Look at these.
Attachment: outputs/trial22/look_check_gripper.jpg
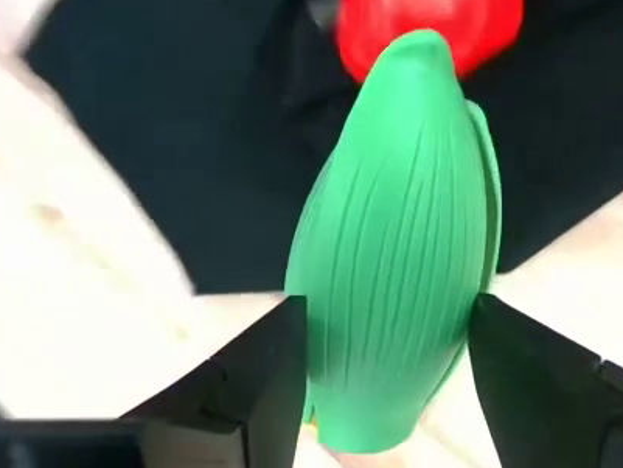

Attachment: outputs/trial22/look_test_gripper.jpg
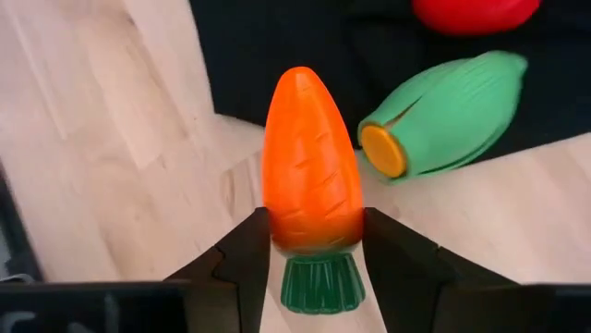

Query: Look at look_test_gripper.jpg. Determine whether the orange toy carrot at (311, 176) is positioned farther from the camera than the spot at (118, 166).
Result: Nope
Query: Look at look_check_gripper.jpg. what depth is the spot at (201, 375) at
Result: 7.0 centimetres, roughly.
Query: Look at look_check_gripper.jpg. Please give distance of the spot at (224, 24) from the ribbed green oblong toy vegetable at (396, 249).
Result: Looks like 16.2 centimetres.
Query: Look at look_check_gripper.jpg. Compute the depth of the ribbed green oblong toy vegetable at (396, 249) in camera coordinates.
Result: The depth is 9.3 centimetres.
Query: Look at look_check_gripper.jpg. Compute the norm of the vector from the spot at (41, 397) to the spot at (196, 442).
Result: The distance is about 32.2 centimetres.
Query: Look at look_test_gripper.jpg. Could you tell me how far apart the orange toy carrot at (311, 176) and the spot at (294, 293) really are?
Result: I get 4.0 centimetres.
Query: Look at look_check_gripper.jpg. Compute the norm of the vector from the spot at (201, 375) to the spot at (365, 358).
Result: I'd say 4.2 centimetres.
